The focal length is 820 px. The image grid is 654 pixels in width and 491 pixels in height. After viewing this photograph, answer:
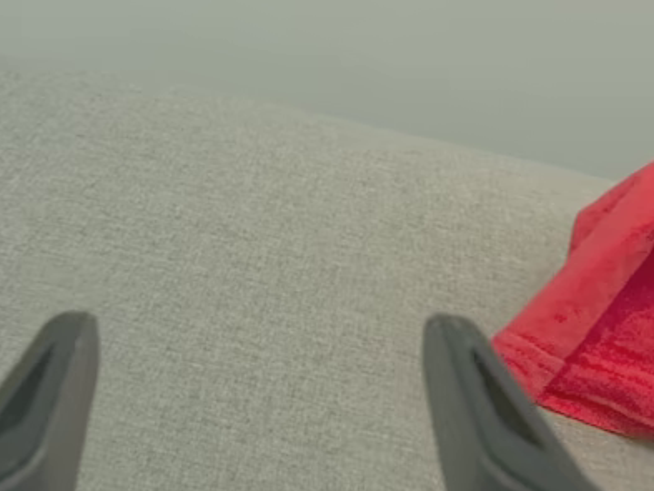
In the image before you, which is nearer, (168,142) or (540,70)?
(168,142)

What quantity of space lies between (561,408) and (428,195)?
0.136m

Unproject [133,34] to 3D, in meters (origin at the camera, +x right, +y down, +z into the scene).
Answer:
(-0.172, -0.188, 0.715)

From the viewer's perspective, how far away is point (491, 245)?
354 mm

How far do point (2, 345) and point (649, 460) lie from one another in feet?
0.700

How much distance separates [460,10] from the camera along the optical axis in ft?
2.227

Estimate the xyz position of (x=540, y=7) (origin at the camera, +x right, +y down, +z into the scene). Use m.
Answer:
(0.166, -0.187, 0.671)

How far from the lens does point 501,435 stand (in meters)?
0.090

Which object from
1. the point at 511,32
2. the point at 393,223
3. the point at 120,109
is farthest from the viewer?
the point at 511,32

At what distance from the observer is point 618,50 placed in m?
0.684

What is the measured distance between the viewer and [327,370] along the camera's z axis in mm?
270

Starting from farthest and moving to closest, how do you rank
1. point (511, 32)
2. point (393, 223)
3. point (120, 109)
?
point (511, 32) > point (120, 109) > point (393, 223)

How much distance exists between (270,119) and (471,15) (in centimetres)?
31.7

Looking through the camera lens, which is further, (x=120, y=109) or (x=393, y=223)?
(x=120, y=109)

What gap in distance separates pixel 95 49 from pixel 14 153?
1.350 ft

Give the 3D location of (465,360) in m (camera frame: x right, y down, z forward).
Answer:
(0.017, 0.014, 0.100)

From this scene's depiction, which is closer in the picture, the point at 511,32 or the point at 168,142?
the point at 168,142

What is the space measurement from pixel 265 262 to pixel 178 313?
4.6 cm

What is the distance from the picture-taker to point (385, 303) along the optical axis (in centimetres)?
30.5

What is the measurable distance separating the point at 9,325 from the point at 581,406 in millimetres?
193

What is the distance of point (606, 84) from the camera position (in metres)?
0.700

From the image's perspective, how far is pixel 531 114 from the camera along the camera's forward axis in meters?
0.721

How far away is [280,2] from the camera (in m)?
0.689
